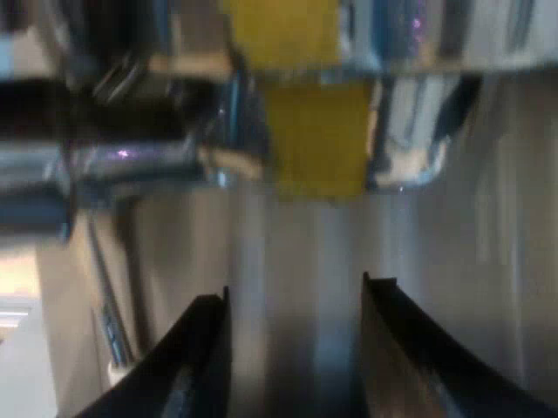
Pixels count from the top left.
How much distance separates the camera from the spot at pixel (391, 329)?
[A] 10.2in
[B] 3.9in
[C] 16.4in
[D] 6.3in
[B] 3.9in
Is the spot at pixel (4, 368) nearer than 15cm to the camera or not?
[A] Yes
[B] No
[B] No
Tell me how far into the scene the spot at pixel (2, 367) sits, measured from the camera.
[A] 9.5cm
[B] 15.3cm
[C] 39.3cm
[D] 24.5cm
[D] 24.5cm
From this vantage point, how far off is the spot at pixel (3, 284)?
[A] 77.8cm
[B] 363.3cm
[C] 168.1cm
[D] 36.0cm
[D] 36.0cm
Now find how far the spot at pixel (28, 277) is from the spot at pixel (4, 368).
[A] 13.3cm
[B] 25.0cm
[A] 13.3cm
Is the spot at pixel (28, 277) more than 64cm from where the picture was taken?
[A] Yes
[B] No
[B] No
